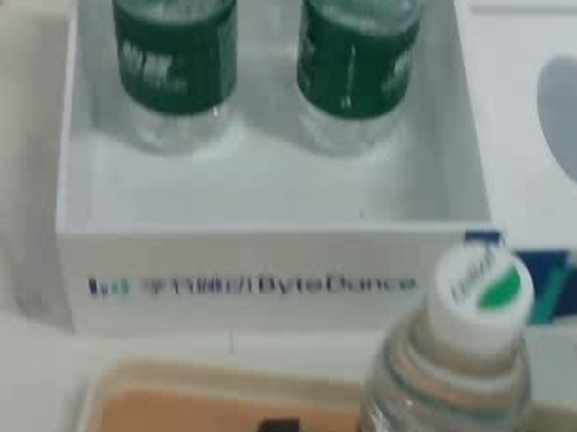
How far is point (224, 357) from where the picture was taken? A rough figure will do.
I'd estimate 57 centimetres.
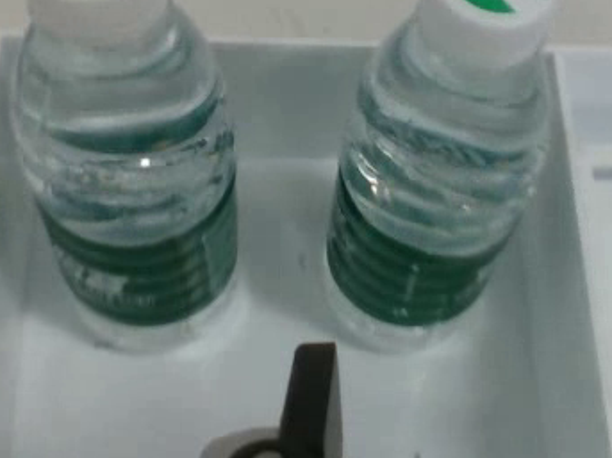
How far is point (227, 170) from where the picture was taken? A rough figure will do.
I'd estimate 33 centimetres.
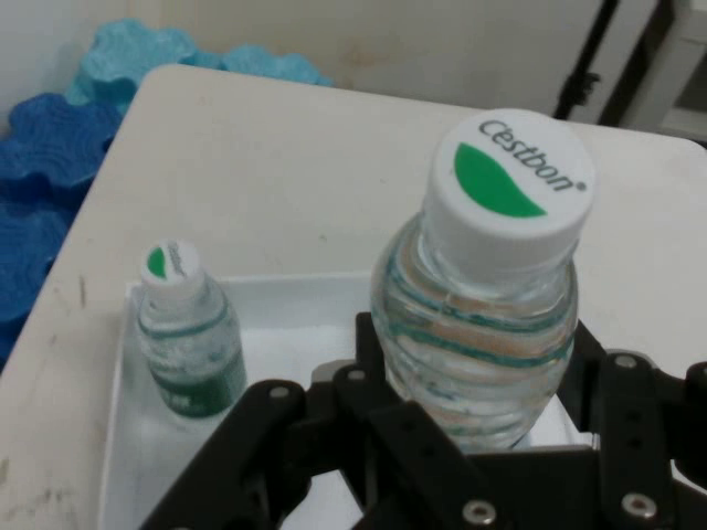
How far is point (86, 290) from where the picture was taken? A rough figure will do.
I'd estimate 57 centimetres.
